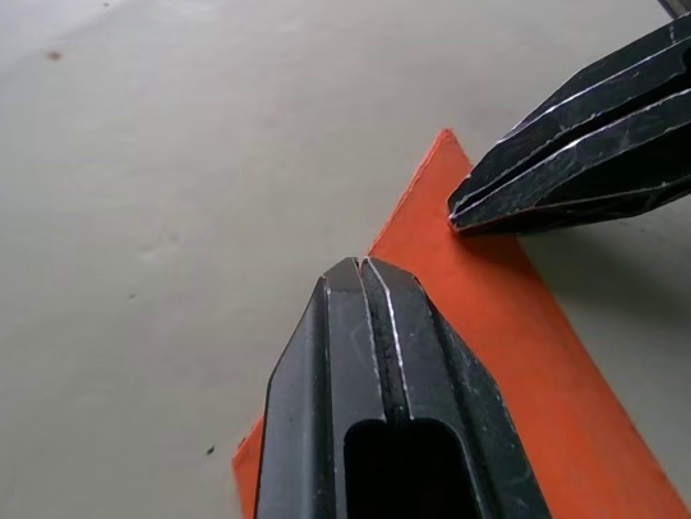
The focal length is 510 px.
Q: Out of the spot at 184,143 and the spot at 113,299, which one is the farther away? Format: JSON
A: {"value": "spot at 184,143"}
Q: Give the 3D distance separating the spot at 113,299 and the spot at 184,143. [millimeters] Format: JSON
A: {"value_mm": 43}
Q: Distance from the spot at 616,301 to the spot at 540,142 in millimeters? Format: JSON
A: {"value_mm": 39}
Q: Checking: how far is the spot at 349,146 from my camera right now in millimeters? Format: JSON
A: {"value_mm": 125}
Q: Estimate how far the spot at 65,258 lies from the spot at 349,146 in the physical scene. [millimeters] Format: JSON
A: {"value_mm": 69}
